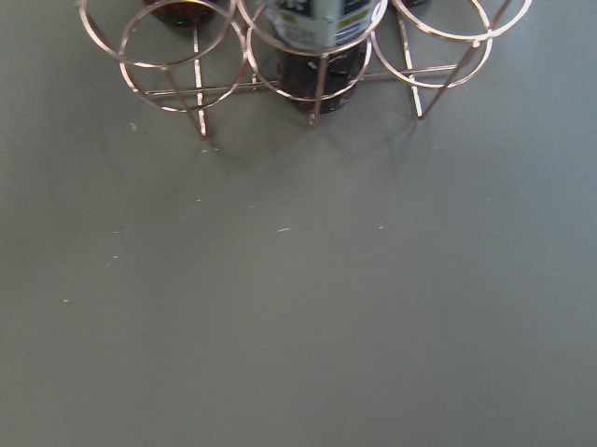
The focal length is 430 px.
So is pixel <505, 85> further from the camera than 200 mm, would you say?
yes
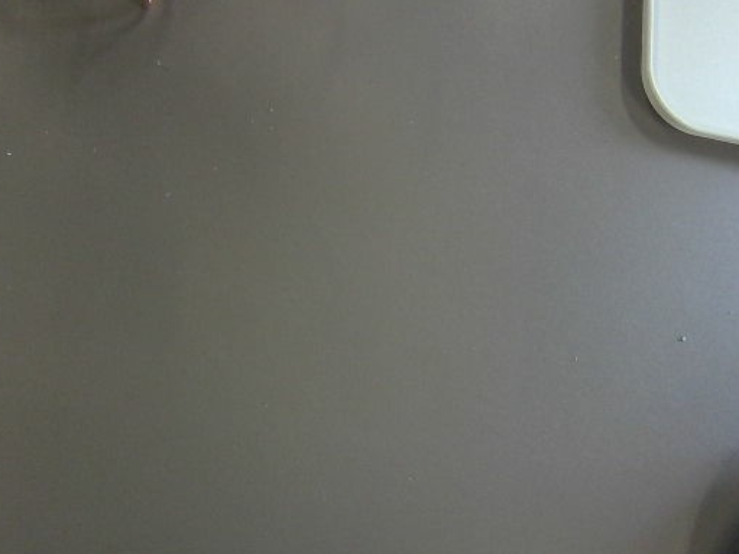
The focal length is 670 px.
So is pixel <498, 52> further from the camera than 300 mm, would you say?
yes
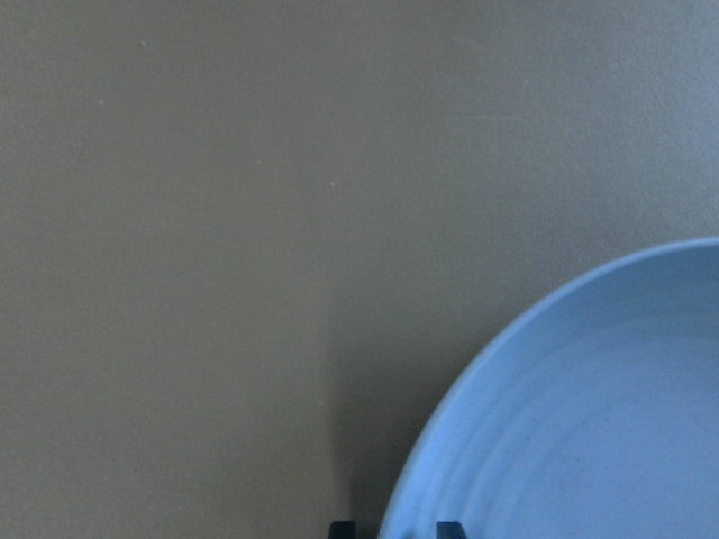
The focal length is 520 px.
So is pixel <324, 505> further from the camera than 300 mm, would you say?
no
